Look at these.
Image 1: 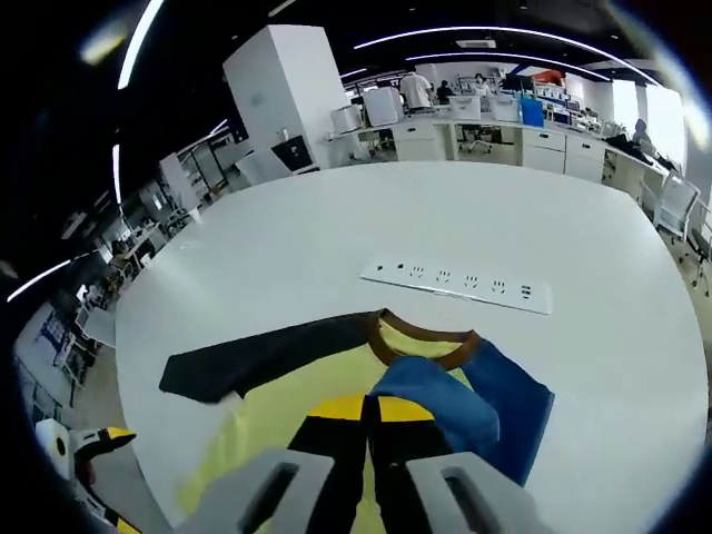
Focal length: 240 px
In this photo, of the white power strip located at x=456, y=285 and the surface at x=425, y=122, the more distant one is the surface at x=425, y=122.
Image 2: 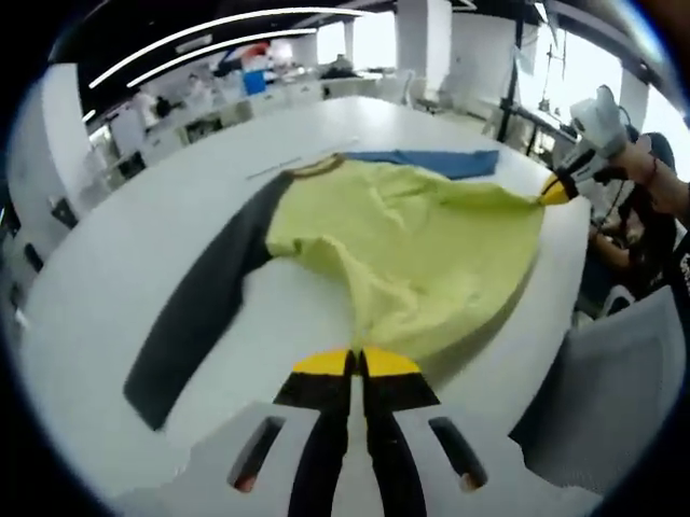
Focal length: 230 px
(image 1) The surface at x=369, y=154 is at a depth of 238.5cm.
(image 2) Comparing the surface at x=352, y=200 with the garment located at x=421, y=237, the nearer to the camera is the garment located at x=421, y=237.
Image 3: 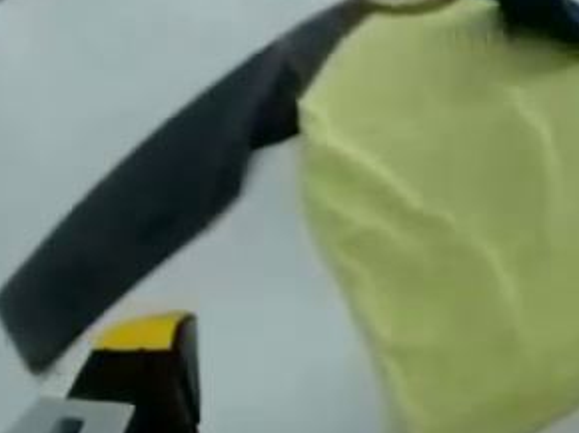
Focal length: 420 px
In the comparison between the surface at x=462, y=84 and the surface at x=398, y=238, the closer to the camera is the surface at x=398, y=238.
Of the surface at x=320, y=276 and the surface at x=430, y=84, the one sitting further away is the surface at x=430, y=84.
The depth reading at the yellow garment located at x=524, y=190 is 23.3cm.
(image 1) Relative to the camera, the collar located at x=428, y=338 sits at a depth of 26.9cm.
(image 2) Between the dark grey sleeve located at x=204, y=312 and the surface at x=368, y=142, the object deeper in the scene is the surface at x=368, y=142.
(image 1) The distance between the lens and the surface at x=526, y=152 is 135.3cm.
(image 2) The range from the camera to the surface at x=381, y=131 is 57.8cm.
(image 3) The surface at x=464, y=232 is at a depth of 22.8cm.
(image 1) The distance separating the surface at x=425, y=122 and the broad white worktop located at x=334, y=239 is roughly 184.6cm.
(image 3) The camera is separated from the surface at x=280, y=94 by 33.2cm.
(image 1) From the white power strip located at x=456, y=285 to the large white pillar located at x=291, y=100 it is 270.2cm.
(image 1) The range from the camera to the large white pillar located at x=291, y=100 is 185.4cm.
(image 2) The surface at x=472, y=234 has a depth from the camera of 27.7cm.
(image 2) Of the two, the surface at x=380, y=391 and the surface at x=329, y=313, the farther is the surface at x=329, y=313.
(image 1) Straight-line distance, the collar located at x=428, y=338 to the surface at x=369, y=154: 263.4cm.
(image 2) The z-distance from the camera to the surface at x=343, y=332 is 20.8cm.
